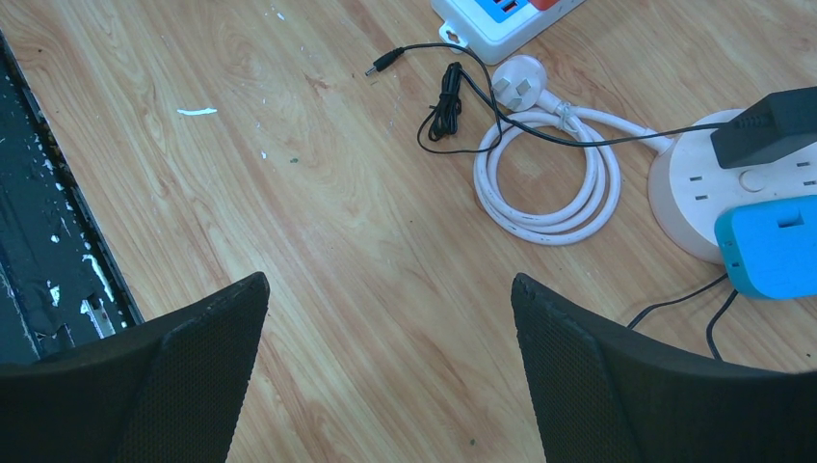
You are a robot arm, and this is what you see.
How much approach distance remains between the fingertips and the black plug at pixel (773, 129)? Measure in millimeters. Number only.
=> 103
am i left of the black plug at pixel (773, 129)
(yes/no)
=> yes
